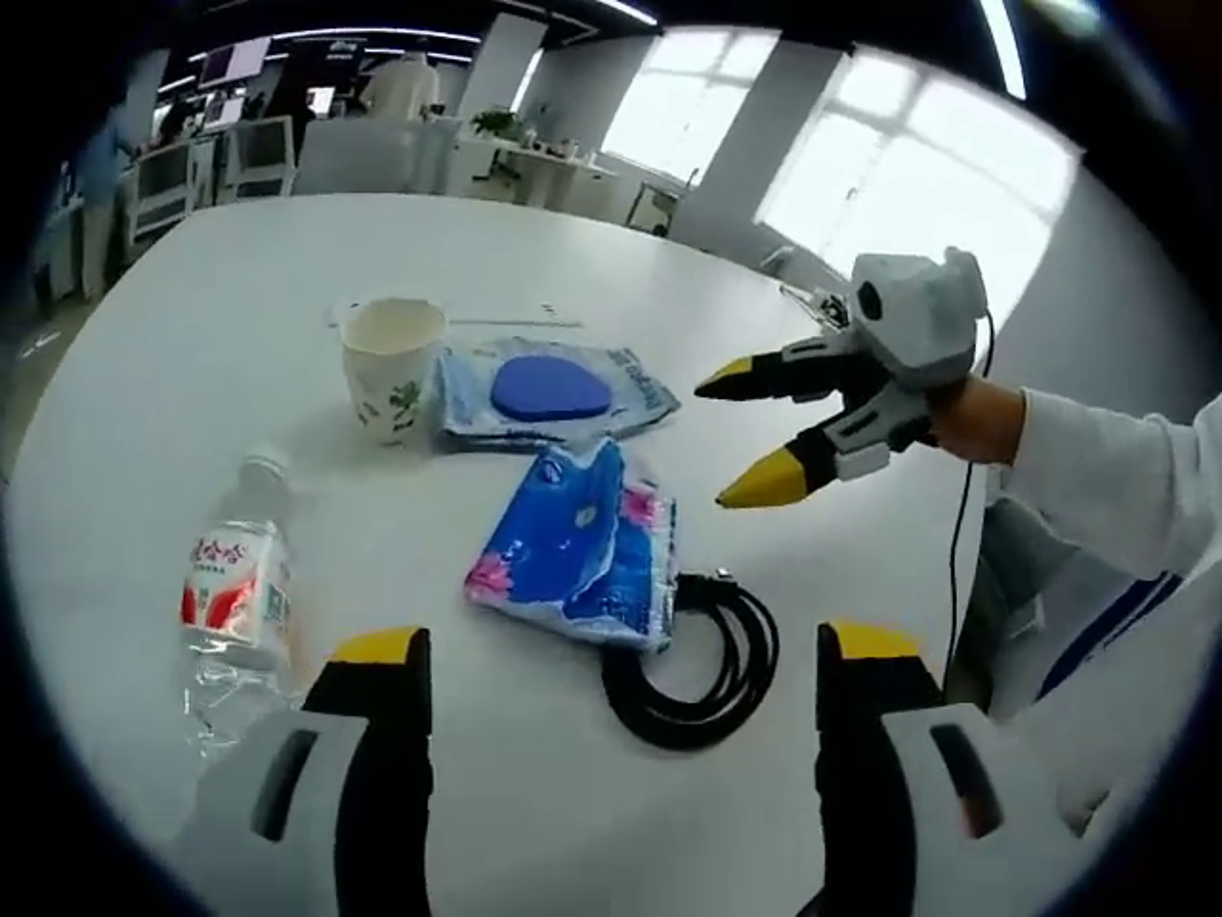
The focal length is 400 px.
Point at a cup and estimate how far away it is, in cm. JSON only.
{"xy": [392, 335], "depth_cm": 21.5}
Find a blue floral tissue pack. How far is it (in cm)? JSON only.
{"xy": [575, 562], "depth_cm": 21.0}
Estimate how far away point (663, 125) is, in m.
2.787
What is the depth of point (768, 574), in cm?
29.7
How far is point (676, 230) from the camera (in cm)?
287.6
